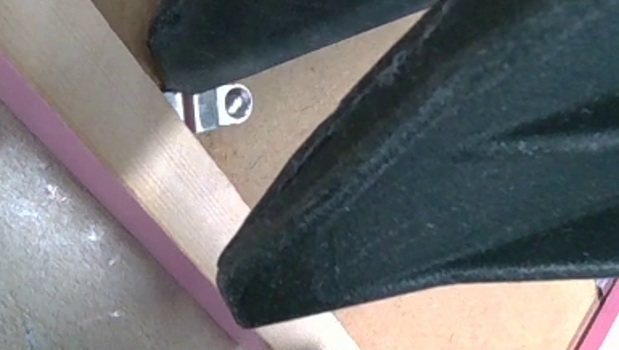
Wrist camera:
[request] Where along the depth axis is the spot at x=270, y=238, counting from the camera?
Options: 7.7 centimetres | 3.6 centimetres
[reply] 7.7 centimetres
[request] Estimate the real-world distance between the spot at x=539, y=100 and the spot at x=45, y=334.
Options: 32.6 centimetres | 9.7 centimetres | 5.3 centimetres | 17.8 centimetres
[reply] 9.7 centimetres
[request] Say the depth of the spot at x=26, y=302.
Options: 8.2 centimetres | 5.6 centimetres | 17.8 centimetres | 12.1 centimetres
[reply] 12.1 centimetres
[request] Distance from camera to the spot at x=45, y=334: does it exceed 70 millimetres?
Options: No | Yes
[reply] Yes
